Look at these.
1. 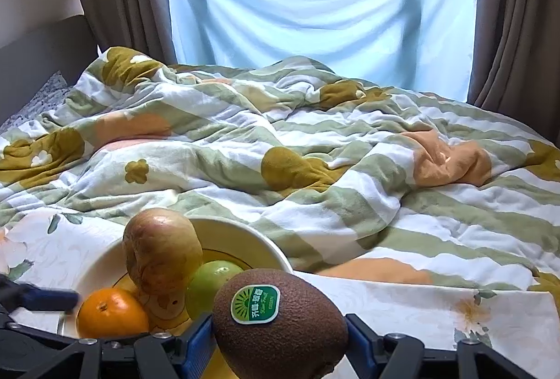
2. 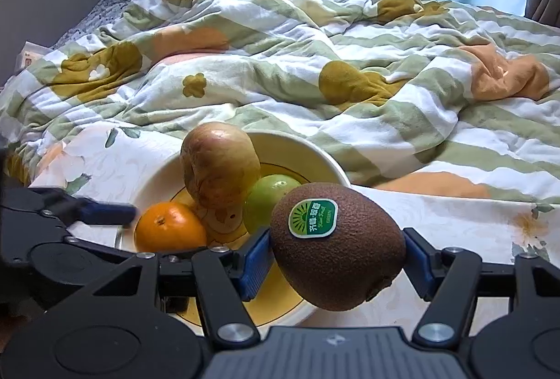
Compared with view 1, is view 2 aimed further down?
yes
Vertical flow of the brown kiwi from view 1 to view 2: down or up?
up
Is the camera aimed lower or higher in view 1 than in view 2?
higher
